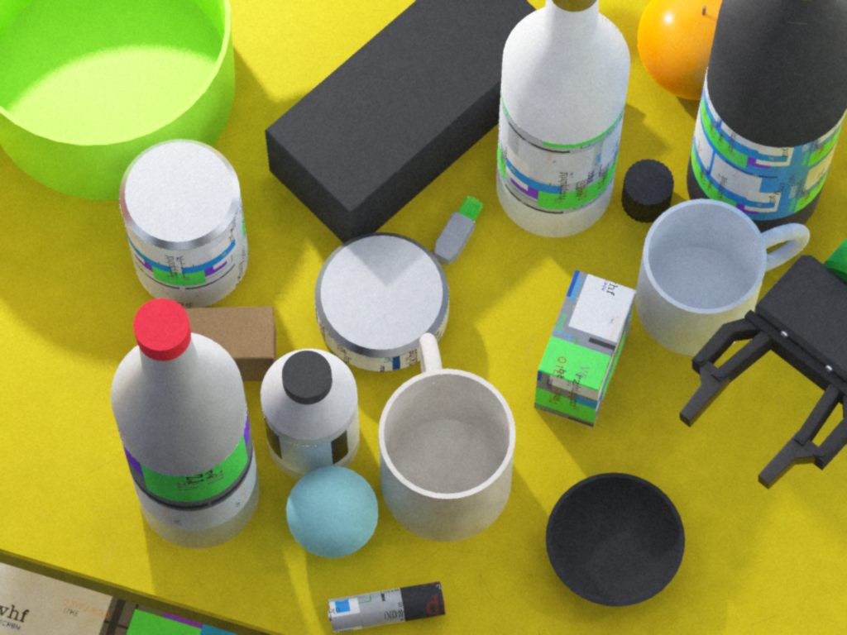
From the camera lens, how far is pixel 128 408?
5.786 ft

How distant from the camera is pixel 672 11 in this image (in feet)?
6.564

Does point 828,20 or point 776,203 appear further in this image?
point 776,203

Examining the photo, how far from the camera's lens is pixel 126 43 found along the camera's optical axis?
2.065 meters

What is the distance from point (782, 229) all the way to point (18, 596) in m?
0.910

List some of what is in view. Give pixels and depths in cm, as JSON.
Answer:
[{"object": "cap", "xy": [647, 190], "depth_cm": 199.9}, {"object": "bottle", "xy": [310, 412], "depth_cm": 187.2}]

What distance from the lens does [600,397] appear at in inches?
76.58

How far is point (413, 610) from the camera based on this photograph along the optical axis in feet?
6.283

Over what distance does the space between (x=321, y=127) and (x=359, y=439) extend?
19.9 cm

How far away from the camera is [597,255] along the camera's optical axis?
2017 mm

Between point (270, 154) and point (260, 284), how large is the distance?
0.084 meters

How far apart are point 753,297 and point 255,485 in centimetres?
32.9

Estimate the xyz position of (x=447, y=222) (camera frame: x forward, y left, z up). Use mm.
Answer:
(2010, -16, 61)

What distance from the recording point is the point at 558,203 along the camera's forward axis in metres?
1.967

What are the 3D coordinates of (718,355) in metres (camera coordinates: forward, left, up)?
(1.859, -0.175, -0.022)

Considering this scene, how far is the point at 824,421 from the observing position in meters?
1.839

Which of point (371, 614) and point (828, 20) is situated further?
point (371, 614)

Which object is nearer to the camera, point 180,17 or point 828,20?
point 828,20
